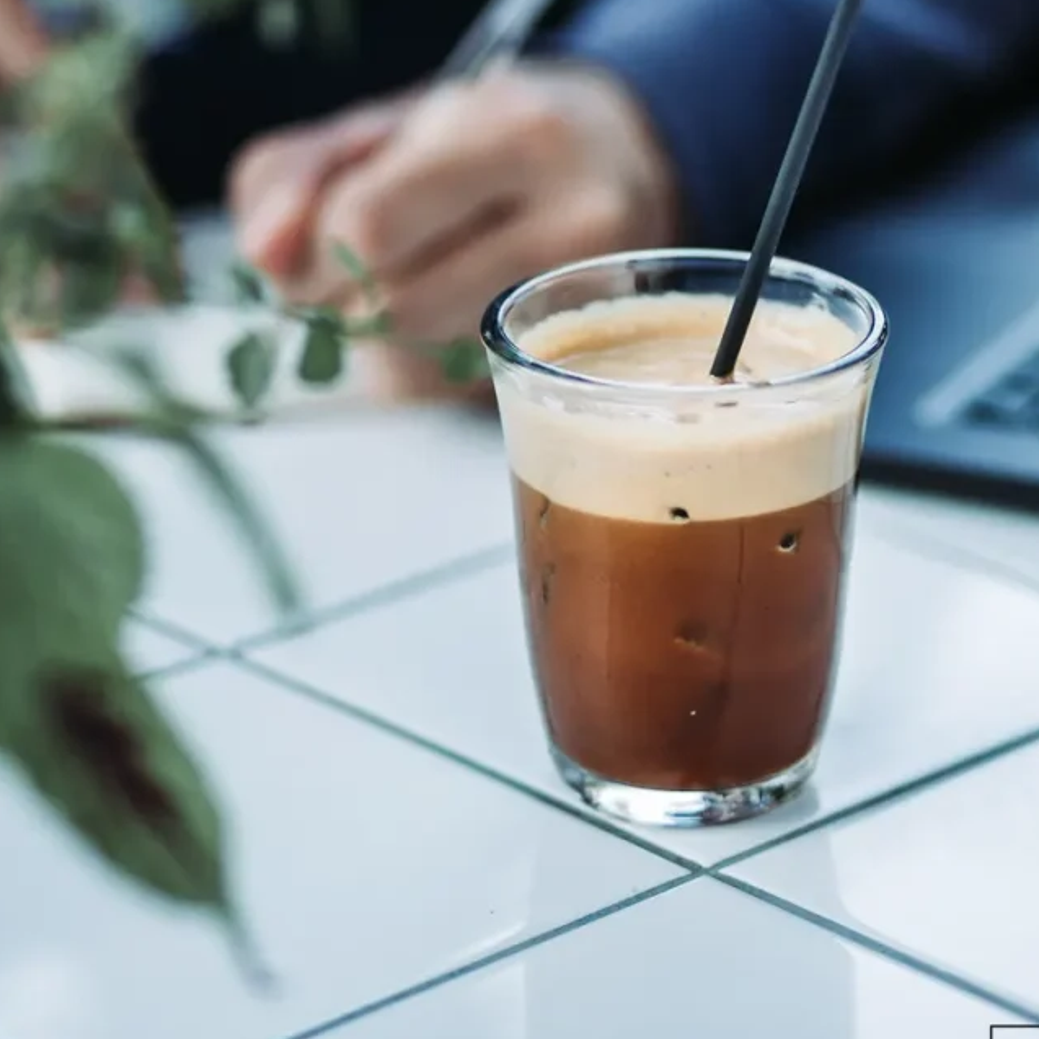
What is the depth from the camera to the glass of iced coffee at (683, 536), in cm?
83.7
